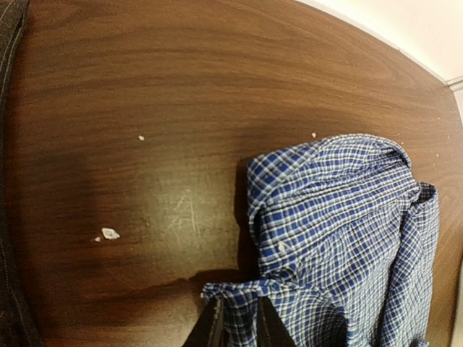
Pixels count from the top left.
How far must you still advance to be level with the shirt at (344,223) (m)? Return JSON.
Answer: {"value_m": 0.062}
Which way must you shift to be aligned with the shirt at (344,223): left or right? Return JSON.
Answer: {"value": "right"}
